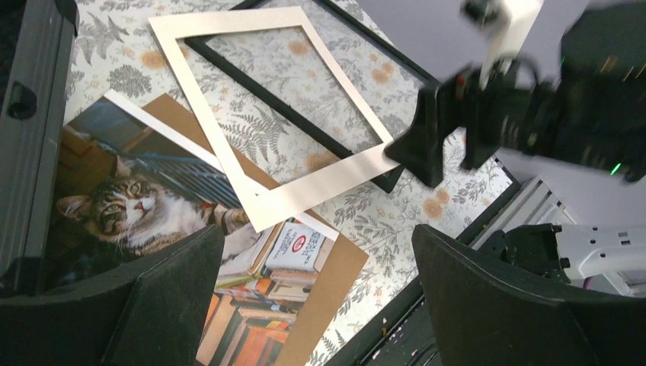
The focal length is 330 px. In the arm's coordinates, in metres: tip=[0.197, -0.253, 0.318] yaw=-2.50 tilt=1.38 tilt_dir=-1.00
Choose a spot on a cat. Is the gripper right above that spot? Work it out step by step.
Cat: at (133, 213)
Going straight down, the gripper lands at: (236, 313)
Gap right in the image: about -0.143 m
Gap up in the image: about 0.111 m
Image right, in the arm's axes = (cos(yaw), sin(yaw)) = (cos(-2.50), sin(-2.50)) = (-0.801, -0.598)
Image up, in the arm's axes = (-sin(yaw), cos(yaw)) = (0.598, -0.801)
Move = gap right * image right + gap up * image up = -0.143 * (-0.801, -0.598) + 0.111 * (0.598, -0.801) = (0.181, -0.003) m
Target = tip + move = (0.197, -0.253) + (0.181, -0.003) = (0.378, -0.256) m
Distance to move = sqrt(0.181^2 + (-0.003)^2) = 0.181 m
Lined up (within 0.02 m)? 0.181 >= 0.02, so no
